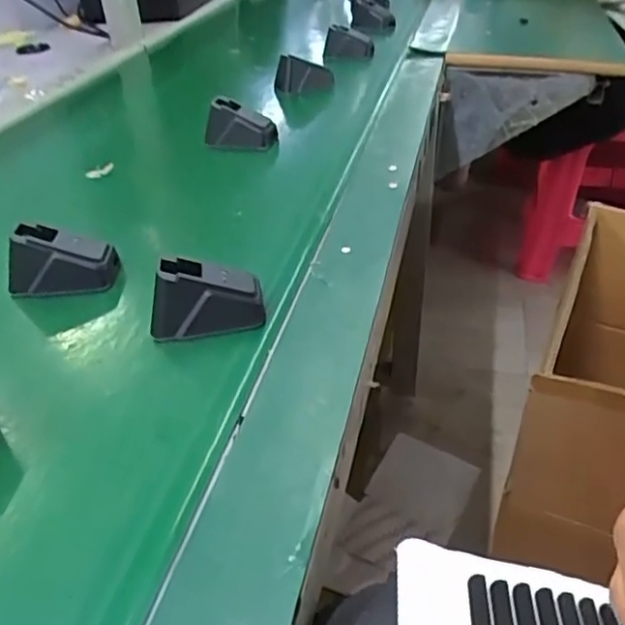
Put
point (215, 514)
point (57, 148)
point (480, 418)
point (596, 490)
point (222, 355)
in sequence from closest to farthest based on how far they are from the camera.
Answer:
point (215, 514), point (222, 355), point (596, 490), point (57, 148), point (480, 418)

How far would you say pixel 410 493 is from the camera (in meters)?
1.13

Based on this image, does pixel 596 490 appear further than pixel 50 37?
No

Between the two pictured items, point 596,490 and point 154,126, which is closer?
point 596,490

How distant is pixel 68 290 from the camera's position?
419mm

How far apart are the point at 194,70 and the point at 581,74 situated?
0.56 metres

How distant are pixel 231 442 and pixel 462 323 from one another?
48.59 inches

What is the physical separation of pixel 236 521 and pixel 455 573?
94mm

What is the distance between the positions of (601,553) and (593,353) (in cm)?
34.0

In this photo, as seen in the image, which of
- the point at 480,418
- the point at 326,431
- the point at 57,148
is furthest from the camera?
the point at 480,418

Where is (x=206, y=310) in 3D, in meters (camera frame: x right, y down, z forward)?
(-0.063, -0.001, 0.368)

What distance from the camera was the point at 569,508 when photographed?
2.080 feet

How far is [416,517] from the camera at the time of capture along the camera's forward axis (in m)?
1.11

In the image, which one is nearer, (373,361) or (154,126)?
(373,361)

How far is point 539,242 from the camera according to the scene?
184.8 centimetres

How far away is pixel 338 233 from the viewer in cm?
45.5

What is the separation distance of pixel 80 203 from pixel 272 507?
34.48 inches

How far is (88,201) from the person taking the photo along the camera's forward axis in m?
1.02

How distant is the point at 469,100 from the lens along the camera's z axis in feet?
2.88

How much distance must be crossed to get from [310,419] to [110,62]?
846 millimetres

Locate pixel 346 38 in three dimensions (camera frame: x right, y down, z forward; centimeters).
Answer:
(4.8, -38.1, 85.5)

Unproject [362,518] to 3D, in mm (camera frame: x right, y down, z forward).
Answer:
(90, 371, 1109)

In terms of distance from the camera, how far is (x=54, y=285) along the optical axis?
41.5cm
